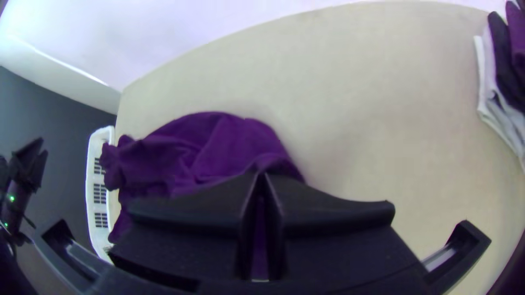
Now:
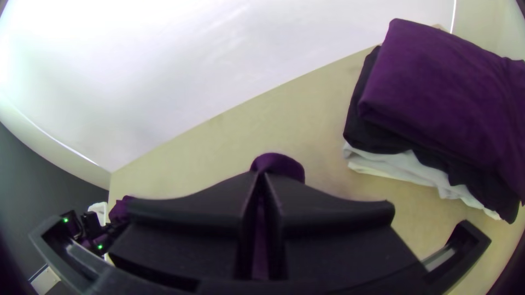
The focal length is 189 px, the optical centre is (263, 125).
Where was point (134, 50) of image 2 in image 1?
out of view
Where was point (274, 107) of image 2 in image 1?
[395, 19]
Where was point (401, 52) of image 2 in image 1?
out of view
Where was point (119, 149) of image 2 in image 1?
[134, 62]
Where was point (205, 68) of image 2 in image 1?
out of view
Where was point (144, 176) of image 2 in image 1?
[175, 87]
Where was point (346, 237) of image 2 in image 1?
on the gripper
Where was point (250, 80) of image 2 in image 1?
out of view
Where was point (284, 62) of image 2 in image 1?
out of view
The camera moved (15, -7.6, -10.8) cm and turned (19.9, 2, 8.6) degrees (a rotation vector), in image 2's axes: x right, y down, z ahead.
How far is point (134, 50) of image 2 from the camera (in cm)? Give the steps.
Same point in image 1: out of view, so can't triangulate
Depth by eye ≈ 35.9 cm
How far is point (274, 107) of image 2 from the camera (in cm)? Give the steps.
Same point in image 1: (395, 19)
Lens distortion: too large to triangulate
Depth by eye ≈ 35.8 cm
